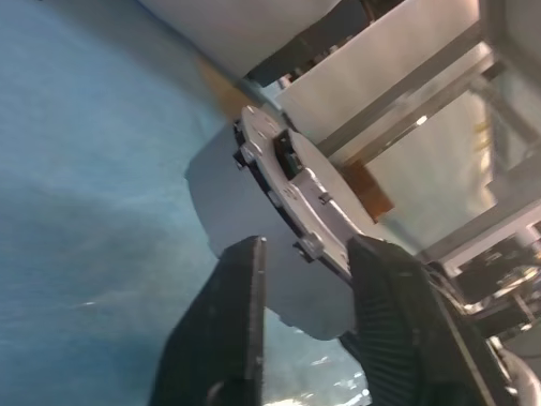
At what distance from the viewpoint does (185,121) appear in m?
0.415

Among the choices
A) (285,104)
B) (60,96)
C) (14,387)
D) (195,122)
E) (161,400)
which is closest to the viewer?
(161,400)

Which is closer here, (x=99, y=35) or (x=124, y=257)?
(x=124, y=257)

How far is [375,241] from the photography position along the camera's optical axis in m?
0.098

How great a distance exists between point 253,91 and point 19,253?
68.7 cm

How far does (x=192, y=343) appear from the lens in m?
0.066

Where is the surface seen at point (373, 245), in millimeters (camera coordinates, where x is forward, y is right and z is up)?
(93, 23, -10)

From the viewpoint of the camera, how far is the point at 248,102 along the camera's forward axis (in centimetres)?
69.4

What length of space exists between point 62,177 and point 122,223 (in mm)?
39

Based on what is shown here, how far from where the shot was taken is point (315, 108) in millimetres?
952

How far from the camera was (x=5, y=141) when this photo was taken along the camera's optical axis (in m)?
0.195

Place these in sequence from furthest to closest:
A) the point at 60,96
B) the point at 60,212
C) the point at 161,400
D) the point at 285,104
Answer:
the point at 285,104
the point at 60,96
the point at 60,212
the point at 161,400

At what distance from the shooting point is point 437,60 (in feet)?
2.923

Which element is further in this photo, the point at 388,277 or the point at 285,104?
the point at 285,104

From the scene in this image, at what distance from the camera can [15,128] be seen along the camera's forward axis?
20.7cm

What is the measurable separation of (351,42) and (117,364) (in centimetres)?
82.7

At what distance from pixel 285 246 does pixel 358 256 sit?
3.6 cm

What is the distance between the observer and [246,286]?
0.240 feet

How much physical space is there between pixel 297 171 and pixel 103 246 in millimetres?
112

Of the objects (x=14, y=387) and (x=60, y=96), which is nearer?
(x=14, y=387)

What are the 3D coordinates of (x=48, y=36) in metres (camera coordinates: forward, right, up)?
(0.295, -0.159, 0.120)

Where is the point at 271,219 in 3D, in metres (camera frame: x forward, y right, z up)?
(0.127, 0.000, -0.005)

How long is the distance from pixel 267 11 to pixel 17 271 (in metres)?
0.594
